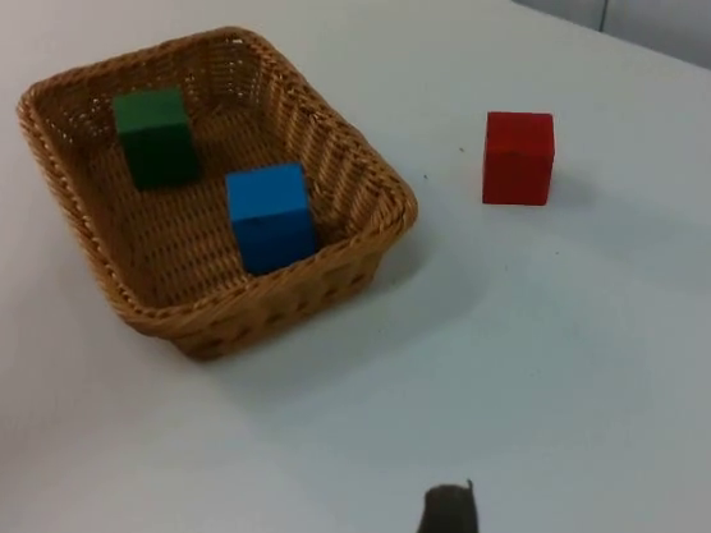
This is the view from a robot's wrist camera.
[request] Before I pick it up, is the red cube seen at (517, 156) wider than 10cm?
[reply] no
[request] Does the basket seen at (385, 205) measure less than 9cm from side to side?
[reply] no
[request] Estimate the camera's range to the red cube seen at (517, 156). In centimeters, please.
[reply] 55.6cm
